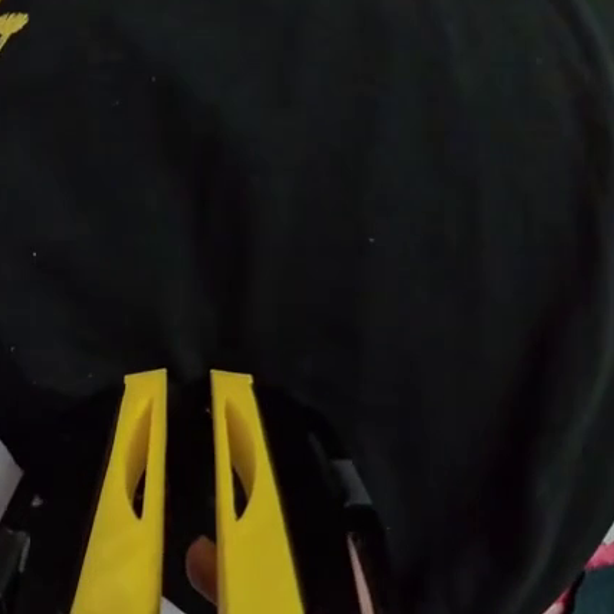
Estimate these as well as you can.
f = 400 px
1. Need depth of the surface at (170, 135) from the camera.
It's about 0.167 metres away.
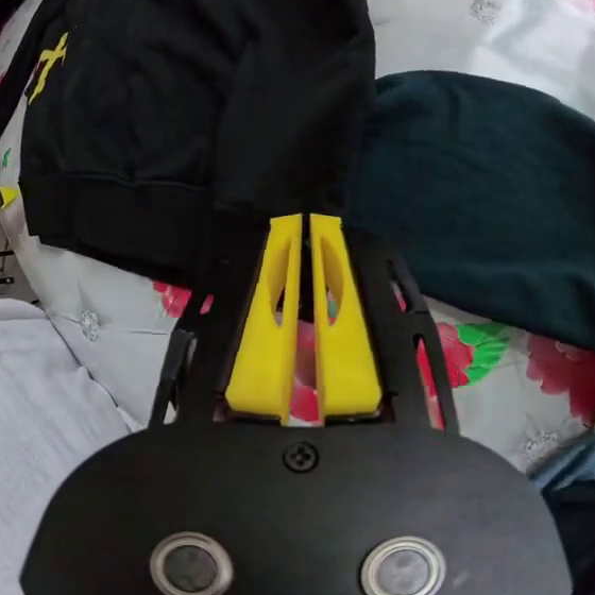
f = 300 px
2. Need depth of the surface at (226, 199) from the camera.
It's about 0.192 metres away.
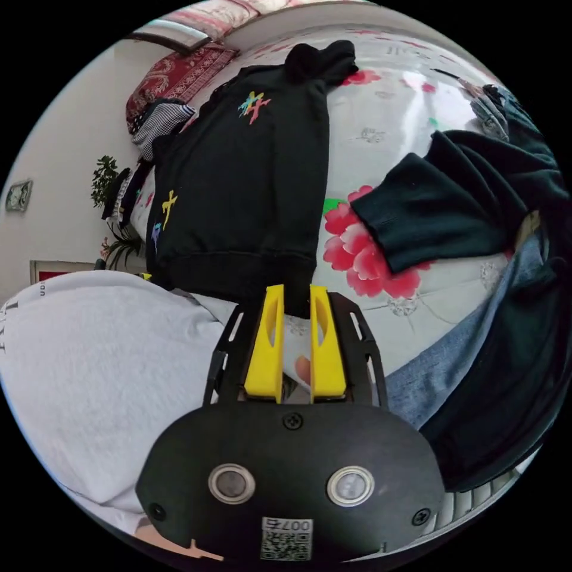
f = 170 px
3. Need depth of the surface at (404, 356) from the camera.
It's about 0.147 metres away.
